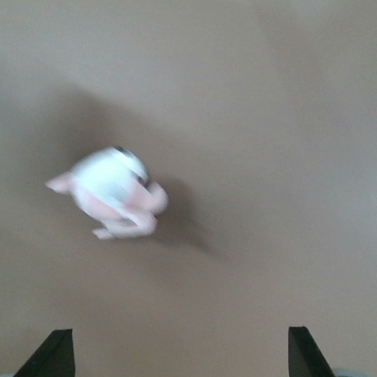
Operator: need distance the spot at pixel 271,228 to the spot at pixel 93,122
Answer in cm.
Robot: 39.5 cm
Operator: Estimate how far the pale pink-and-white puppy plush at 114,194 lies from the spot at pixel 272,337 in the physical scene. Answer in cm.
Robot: 36.0 cm
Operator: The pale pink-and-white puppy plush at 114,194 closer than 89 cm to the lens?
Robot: Yes
